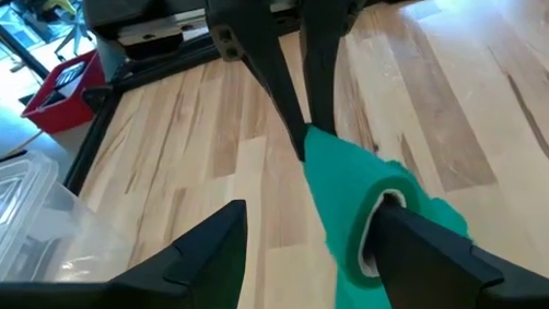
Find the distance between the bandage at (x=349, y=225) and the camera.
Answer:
0.101 m
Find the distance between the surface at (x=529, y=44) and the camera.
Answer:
0.403 m
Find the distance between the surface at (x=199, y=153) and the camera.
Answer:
0.501 m
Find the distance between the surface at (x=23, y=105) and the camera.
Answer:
3.001 m
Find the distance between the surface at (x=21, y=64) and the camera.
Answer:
3.393 m
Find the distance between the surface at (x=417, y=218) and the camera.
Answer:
0.089 m
